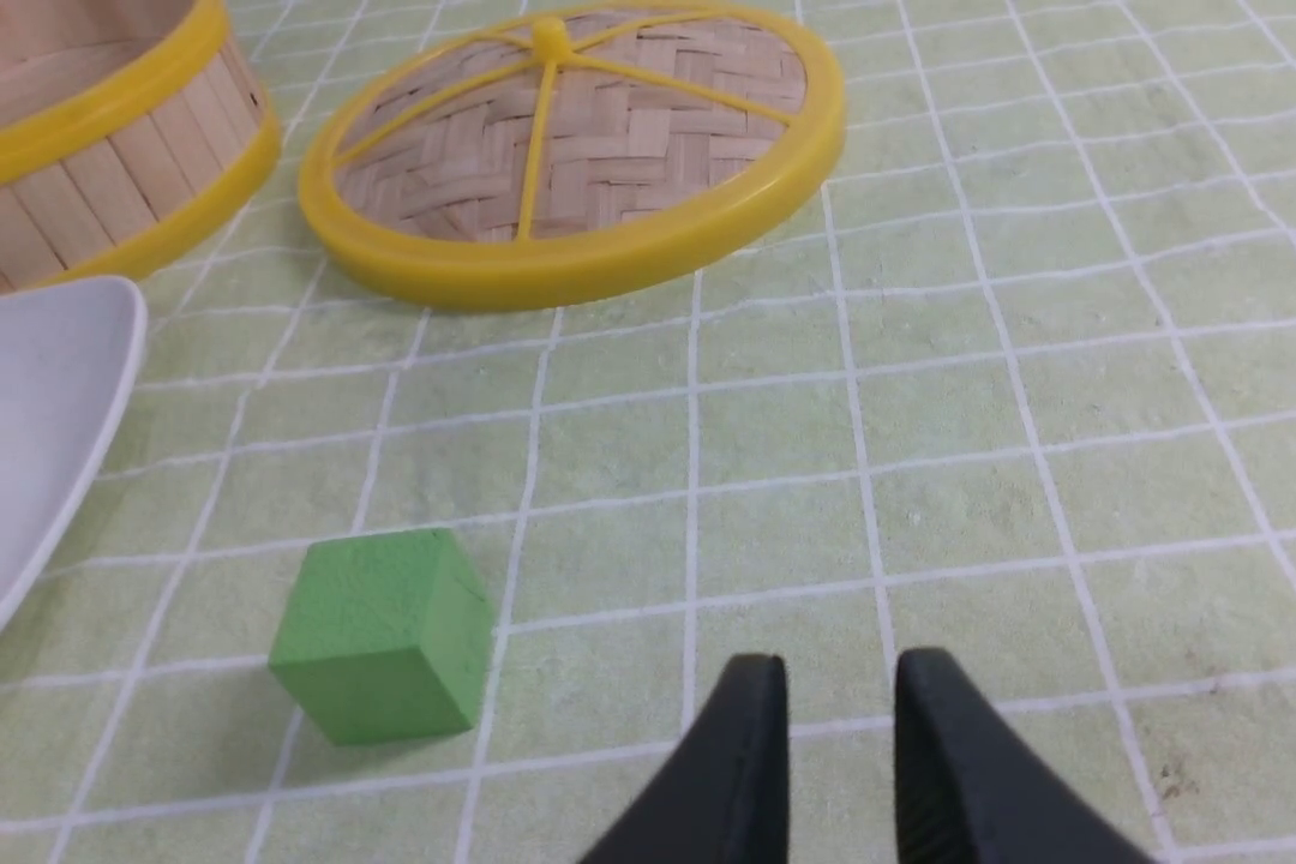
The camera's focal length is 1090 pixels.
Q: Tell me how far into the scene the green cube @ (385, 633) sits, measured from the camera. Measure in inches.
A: The depth is 9.4 in.
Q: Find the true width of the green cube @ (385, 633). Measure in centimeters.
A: Approximately 5.2 cm.
